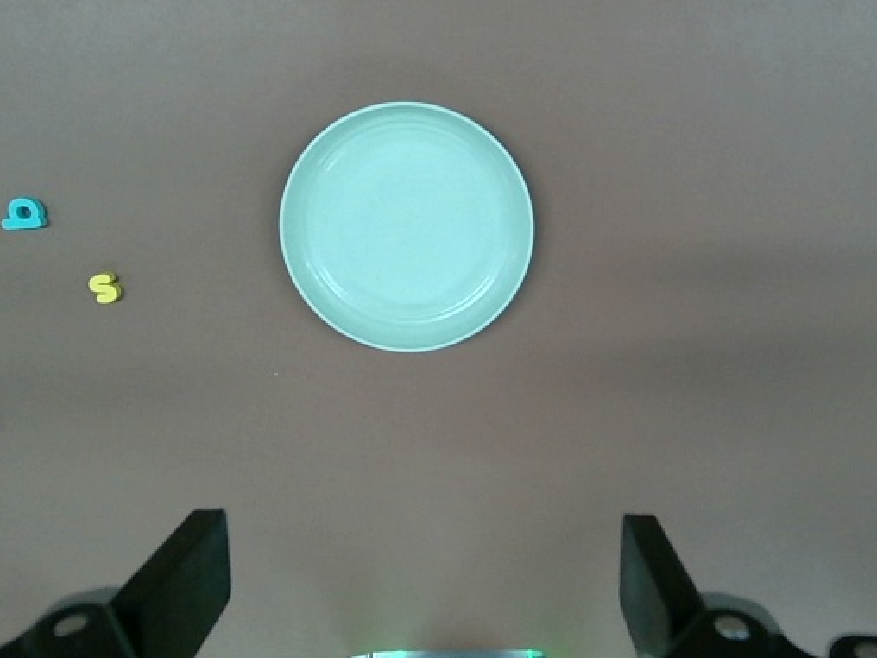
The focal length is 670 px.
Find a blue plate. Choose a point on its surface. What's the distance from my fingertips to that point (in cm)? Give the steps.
Where the fingertips would meet: at (431, 529), depth ~ 16.4 cm
Blue plate: at (408, 206), depth ~ 53.7 cm
Ahead = object depth - fingertip depth = 53.7 - 16.4 = 37.3 cm
Right of the fingertips ~ -4.3 cm
Down from the fingertips ~ -12.4 cm
Distance = sqrt(ahead**2 + right**2 + down**2) = sqrt(37.3**2 + (-4.3)**2 + (-12.4)**2) = 39.5 cm
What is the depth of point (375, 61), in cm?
51.2
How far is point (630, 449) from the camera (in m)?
0.608
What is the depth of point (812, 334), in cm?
58.1
